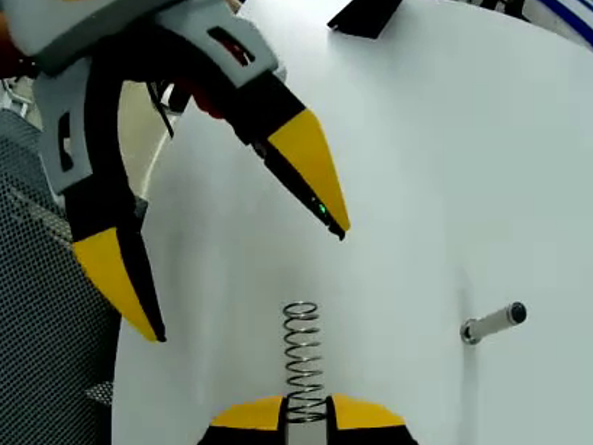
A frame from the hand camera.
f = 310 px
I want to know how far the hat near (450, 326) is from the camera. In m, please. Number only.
not in this picture
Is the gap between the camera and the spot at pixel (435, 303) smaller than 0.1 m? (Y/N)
N
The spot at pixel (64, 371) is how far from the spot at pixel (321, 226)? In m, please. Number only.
0.231
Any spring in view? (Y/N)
Y
